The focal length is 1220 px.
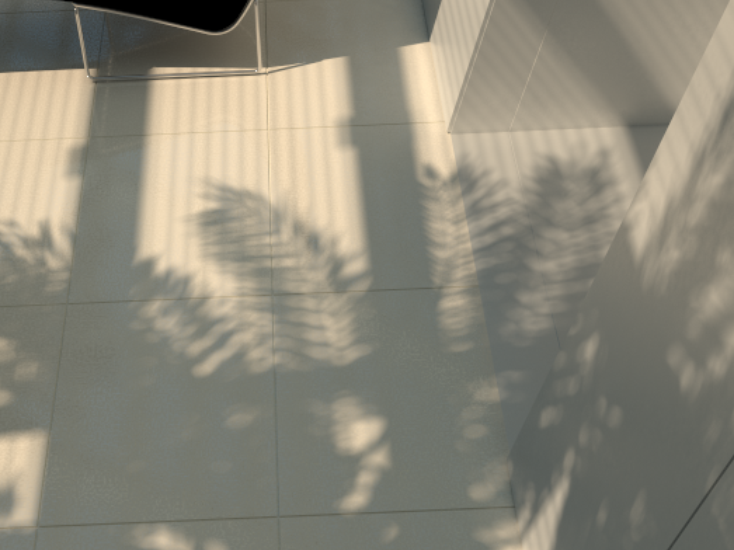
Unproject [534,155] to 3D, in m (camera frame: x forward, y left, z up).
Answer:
(5.66, -0.73, 0.51)

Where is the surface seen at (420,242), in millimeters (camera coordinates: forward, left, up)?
(5193, -217, 127)

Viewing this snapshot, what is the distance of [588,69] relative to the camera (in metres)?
5.62

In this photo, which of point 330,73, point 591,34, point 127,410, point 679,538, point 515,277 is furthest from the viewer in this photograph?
point 330,73

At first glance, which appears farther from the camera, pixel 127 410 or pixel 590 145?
pixel 590 145

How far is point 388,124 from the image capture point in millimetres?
5836

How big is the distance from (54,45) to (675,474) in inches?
172

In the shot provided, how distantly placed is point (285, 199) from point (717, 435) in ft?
9.44

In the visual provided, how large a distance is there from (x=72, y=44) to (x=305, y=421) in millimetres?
2849

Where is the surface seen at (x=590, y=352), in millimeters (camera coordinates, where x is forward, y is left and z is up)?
(3698, -661, -234)

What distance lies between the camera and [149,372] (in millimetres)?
4594

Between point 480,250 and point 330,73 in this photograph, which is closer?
point 480,250

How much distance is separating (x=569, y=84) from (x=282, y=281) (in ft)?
5.29

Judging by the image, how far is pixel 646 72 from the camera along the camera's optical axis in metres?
5.65

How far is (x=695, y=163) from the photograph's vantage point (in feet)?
10.6

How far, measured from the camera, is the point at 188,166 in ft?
18.3

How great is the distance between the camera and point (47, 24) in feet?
21.3

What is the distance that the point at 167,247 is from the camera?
5156 mm

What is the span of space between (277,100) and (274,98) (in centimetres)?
2

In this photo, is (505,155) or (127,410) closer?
(127,410)

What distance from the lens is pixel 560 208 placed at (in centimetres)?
537

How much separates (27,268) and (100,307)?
412 mm

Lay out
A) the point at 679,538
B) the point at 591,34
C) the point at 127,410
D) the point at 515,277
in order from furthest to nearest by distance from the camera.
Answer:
1. the point at 591,34
2. the point at 515,277
3. the point at 127,410
4. the point at 679,538
